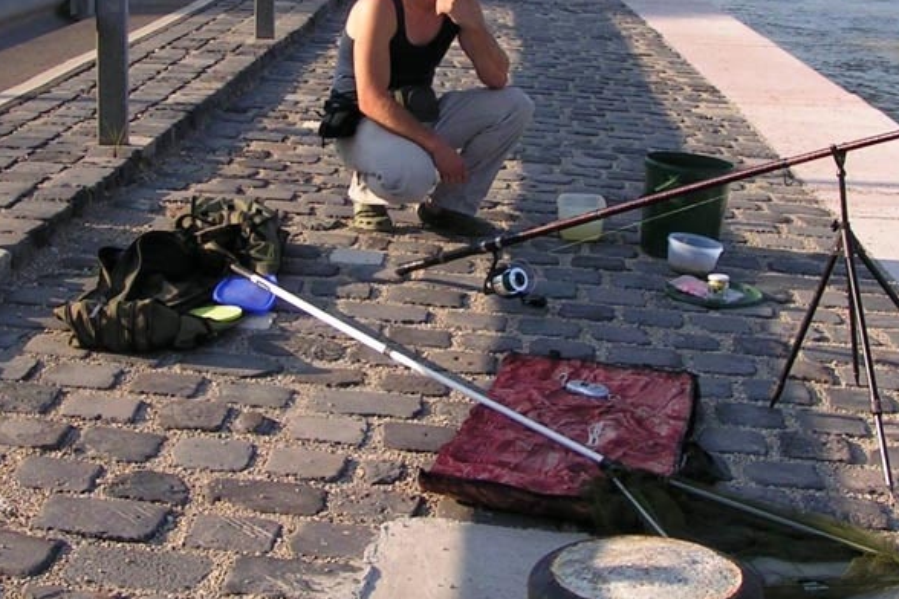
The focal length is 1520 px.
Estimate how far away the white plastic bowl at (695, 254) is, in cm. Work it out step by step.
Edge pixels: (666, 252), (723, 252)
Real span ~ 22.1 cm
Span in the image = 723 - 666 = 57 px
Depth = focal length * real span / span in the image = 1520 * 22.1 / 57 = 589.3 cm
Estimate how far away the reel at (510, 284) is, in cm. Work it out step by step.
Edge pixels: (483, 281), (546, 300)
Real span ~ 24.0 cm
Span in the image = sqrt((546 - 483)**2 + (300 - 281)**2) = 66 px
Depth = focal length * real span / span in the image = 1520 * 24.0 / 66 = 552.7 cm
